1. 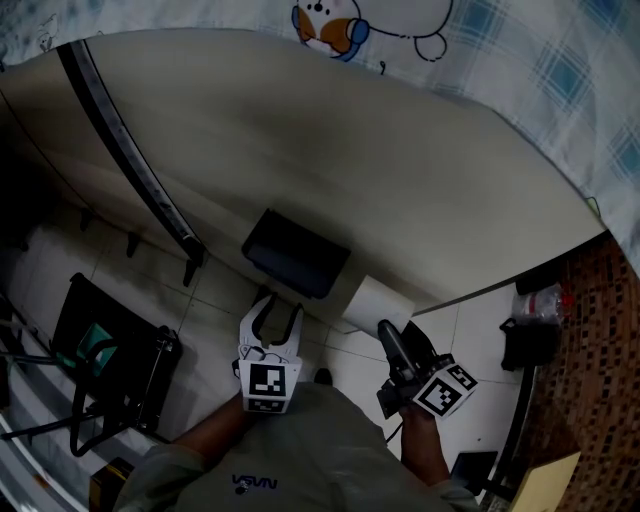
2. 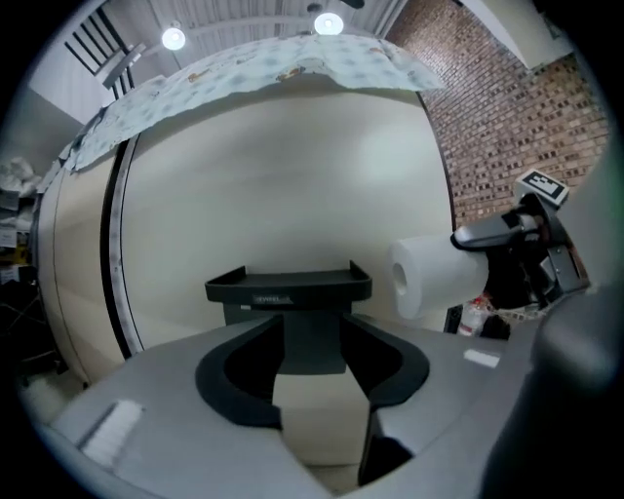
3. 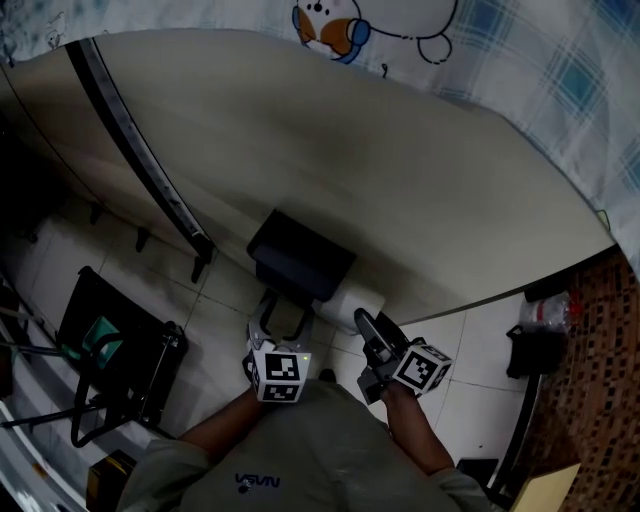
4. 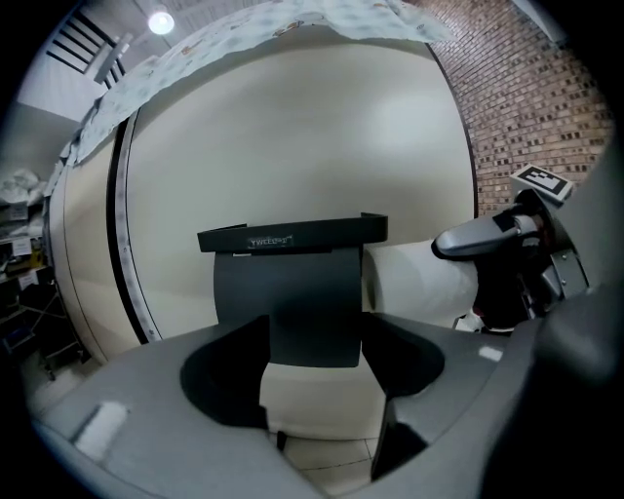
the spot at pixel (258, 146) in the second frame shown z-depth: 23.1 cm
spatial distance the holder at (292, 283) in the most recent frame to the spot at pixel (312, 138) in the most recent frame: 20.1 cm
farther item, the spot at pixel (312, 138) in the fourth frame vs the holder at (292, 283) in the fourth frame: the spot at pixel (312, 138) in the fourth frame
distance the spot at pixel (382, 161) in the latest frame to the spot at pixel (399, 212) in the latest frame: 7.9 cm
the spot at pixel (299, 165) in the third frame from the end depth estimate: 22.9 cm
